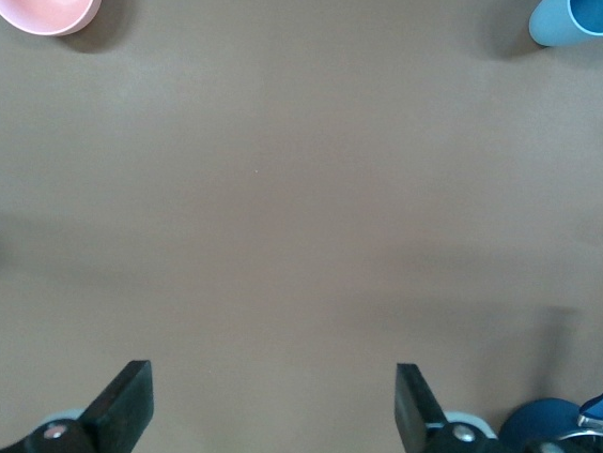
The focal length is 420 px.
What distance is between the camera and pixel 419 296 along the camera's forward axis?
603 millimetres

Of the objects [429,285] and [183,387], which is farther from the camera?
[183,387]

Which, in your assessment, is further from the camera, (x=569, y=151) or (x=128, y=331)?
(x=128, y=331)

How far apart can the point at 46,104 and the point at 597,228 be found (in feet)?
2.571

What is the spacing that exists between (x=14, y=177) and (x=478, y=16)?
2.185 ft

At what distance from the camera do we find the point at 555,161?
0.558m

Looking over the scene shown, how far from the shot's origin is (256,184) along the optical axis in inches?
22.63

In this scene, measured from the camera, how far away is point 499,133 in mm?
552

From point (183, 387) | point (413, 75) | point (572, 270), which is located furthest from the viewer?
point (183, 387)

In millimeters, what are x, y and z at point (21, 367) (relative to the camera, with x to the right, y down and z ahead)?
(-435, 220, 644)

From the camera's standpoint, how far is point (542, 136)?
1.810ft

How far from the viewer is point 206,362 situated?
634mm

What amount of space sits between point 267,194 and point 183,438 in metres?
0.419

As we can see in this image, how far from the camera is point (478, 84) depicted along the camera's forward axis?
54.0cm

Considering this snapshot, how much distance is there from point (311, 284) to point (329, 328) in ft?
0.243

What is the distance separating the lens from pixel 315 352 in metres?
0.627

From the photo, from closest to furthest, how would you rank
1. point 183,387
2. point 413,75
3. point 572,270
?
point 413,75, point 572,270, point 183,387

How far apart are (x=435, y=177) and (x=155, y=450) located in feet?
2.001

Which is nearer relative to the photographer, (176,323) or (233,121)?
(233,121)

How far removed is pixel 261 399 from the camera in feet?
2.118

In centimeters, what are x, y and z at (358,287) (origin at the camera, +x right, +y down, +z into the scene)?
(8.3, 8.9, 60.3)

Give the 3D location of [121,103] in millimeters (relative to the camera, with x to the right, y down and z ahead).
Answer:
(-243, -166, 556)

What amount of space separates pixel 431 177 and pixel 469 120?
0.090 meters
